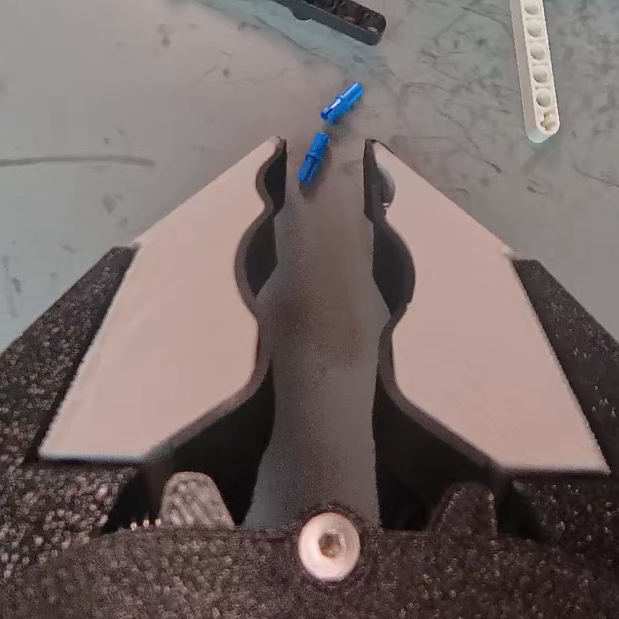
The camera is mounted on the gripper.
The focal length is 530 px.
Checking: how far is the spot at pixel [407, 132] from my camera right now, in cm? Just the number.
15.8

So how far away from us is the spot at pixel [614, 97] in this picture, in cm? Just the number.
16.1

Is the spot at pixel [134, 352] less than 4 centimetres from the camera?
No.

